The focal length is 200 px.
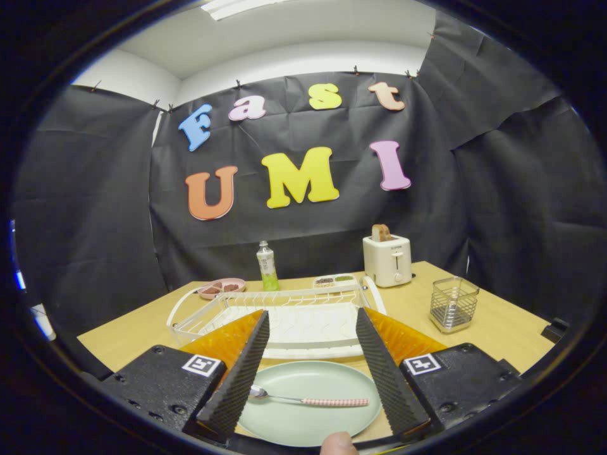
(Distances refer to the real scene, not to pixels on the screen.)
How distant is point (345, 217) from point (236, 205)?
543 millimetres

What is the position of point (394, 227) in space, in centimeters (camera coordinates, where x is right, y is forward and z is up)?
(45.9, 95.5, 0.0)

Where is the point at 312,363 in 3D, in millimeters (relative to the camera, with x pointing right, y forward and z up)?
(9, 237, -231)

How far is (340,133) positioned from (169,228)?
1108 millimetres

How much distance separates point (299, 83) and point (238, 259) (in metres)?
1.25

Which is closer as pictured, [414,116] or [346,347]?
[346,347]

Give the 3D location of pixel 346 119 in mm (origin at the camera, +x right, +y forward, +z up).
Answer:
(226, 962, 695)

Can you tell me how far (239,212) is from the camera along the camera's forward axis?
38.51 inches

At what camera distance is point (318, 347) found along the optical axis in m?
0.24

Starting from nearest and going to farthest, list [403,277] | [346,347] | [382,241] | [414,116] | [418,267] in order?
[346,347], [403,277], [382,241], [418,267], [414,116]

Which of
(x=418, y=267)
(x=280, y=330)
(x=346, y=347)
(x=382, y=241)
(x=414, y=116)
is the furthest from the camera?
(x=414, y=116)

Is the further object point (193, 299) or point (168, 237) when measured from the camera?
point (168, 237)

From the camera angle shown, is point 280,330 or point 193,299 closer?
point 280,330

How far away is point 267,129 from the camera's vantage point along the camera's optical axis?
0.97 metres

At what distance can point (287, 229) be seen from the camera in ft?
3.19

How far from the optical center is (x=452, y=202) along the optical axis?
2.958 feet

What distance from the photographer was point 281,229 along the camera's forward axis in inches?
38.38

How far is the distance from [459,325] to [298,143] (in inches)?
41.53

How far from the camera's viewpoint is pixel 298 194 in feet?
3.19

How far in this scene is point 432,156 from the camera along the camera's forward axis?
91.4cm

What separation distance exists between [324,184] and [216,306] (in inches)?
30.15

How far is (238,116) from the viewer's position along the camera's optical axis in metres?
0.96

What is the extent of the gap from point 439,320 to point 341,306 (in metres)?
0.27
